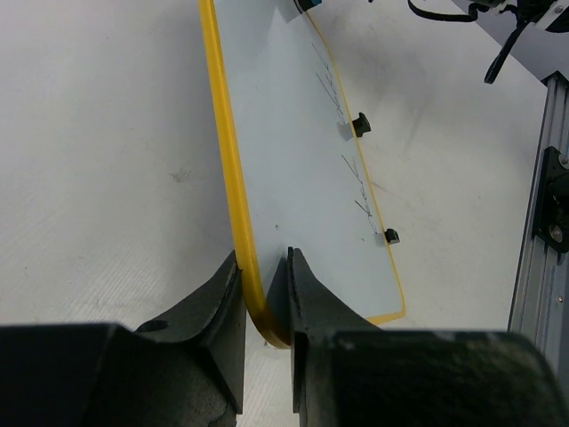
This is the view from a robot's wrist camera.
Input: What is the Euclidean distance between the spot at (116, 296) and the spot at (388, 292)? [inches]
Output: 9.6 inches
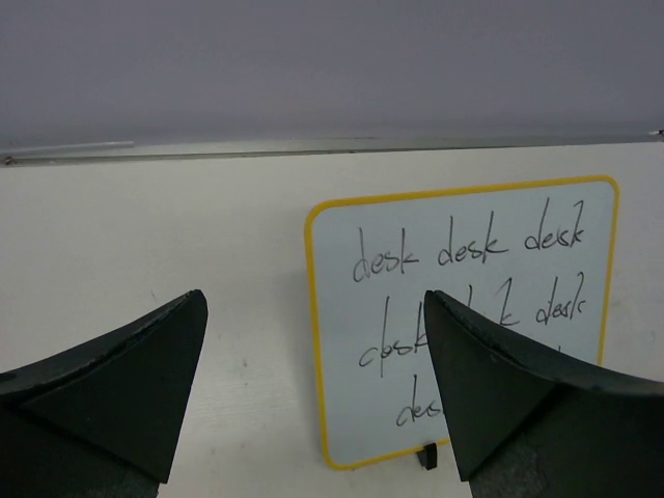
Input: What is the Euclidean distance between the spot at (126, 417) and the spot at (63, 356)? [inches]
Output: 0.8 inches
